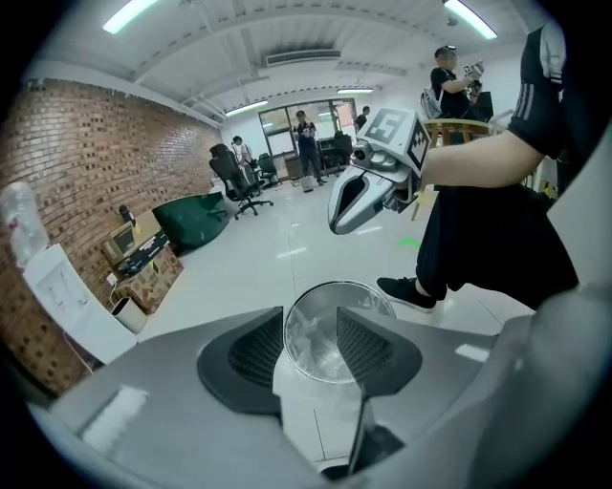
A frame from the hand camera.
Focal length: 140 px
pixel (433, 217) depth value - 32.9cm.
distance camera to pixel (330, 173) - 377.1cm.
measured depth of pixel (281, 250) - 112.8cm.
